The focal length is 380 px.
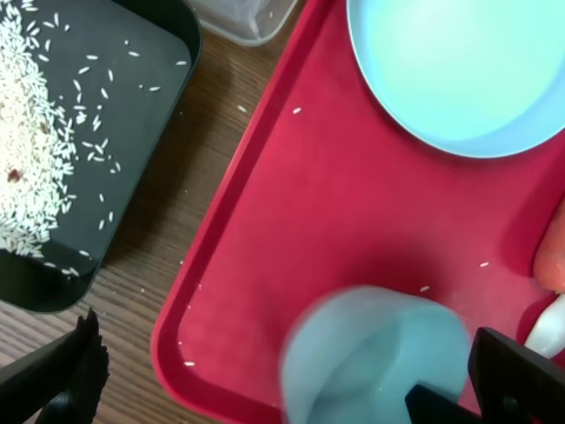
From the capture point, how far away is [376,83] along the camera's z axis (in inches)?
9.66

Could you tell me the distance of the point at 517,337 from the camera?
0.943 ft

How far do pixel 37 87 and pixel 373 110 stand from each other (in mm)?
209

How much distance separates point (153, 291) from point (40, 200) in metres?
0.089

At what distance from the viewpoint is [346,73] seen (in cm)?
25.0

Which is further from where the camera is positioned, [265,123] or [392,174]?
[392,174]

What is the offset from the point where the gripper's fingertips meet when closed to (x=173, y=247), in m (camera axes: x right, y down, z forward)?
(-0.072, -0.010, 0.157)

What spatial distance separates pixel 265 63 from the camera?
9.67 inches

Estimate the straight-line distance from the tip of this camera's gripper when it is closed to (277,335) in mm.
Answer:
178

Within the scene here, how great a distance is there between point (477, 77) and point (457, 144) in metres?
0.049

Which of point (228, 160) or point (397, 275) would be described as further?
point (397, 275)

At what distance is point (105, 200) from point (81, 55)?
88mm

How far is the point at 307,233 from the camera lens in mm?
259

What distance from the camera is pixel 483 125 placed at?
0.262 meters

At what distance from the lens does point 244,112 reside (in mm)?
248

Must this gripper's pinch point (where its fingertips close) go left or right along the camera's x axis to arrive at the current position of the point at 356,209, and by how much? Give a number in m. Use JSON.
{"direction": "right", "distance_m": 0.050}

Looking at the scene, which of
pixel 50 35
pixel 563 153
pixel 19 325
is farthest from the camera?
pixel 563 153

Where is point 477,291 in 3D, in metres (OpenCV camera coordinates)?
(0.144, 0.059, 0.279)

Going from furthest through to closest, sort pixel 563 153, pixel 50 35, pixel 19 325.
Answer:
pixel 563 153 → pixel 19 325 → pixel 50 35

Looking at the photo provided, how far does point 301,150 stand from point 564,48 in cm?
19.9

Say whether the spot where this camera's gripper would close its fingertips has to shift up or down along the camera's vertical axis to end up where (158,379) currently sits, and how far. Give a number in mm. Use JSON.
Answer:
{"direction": "down", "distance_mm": 81}

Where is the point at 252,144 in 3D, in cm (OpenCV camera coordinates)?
(-1.9, -4.2, 23.9)

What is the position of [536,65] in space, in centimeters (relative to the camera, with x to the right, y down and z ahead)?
(17.7, -10.3, 26.2)

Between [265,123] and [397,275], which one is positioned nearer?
[265,123]

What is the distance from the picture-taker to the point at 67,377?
8.1cm

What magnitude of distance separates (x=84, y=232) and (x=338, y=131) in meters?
0.176

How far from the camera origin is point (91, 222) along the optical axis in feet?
0.794
